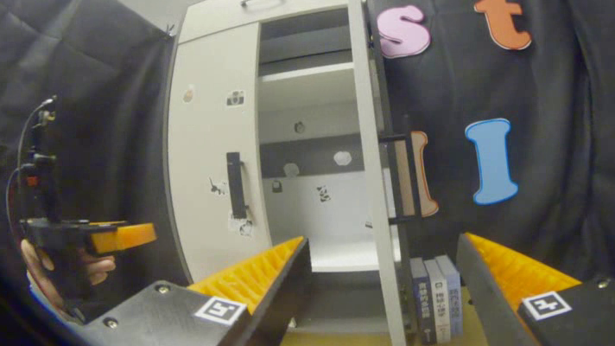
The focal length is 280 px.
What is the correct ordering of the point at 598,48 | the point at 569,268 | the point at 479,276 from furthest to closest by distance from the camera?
1. the point at 569,268
2. the point at 598,48
3. the point at 479,276

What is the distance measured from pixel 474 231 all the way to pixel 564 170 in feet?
1.21

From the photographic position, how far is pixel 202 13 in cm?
56.7

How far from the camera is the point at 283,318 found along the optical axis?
4.24 inches

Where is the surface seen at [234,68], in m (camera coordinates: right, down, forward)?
(-0.158, -0.225, 0.511)

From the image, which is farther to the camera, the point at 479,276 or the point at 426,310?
the point at 426,310

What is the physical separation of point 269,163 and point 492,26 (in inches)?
34.87

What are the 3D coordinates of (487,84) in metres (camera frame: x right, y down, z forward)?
(0.536, -0.293, 0.661)

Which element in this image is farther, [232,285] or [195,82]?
[195,82]

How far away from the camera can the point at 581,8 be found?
1.458 feet

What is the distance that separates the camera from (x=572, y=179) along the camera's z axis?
1.889 feet

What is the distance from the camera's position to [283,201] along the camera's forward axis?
2.612ft

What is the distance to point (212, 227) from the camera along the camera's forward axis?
0.49m

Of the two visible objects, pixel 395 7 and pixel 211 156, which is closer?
pixel 211 156

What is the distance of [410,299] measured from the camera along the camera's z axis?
49.0 cm

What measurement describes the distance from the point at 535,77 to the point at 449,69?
0.30 metres

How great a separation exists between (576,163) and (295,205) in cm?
89.4

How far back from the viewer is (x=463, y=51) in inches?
26.82

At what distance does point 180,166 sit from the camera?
52.2cm

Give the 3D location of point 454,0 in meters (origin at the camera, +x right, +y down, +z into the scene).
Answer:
(0.483, -0.676, 0.680)

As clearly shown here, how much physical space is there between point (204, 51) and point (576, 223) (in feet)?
4.03

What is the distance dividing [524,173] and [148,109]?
1.48 m

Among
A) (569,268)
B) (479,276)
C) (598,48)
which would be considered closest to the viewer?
(479,276)
